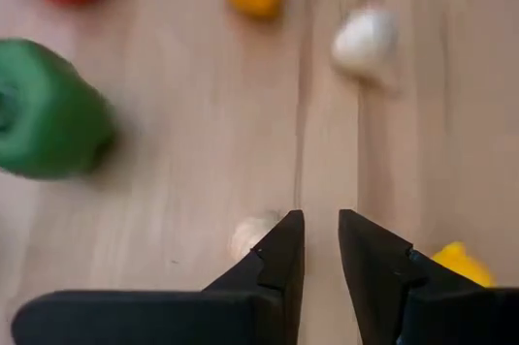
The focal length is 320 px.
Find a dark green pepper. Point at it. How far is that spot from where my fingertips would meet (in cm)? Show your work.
Where the fingertips would meet: at (318, 228), depth ≈ 11.0 cm
Dark green pepper: at (45, 123), depth ≈ 16.9 cm
Forward = object depth − fingertip depth = 16.9 − 11.0 = 5.9 cm
Right of the fingertips ≈ -14.3 cm
Down from the fingertips ≈ -4.6 cm
Straight-line distance = √(forward² + right² + down²) = √(5.9² + (-14.3)² + (-4.6)²) = 16.1 cm
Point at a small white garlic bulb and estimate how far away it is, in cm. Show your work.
Position in the image: (363, 46)
Edges: (340, 30), (392, 51)
Size in the image = √((392 − 340)² + (51 − 30)²) = 56 px
True size ≈ 3.9 cm
Distance = focal length × true size ÷ size in the image = 320 × 3.9 ÷ 56 = 22.3 cm
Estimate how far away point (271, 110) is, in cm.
24.1
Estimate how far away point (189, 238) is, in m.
0.222
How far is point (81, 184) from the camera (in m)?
0.229
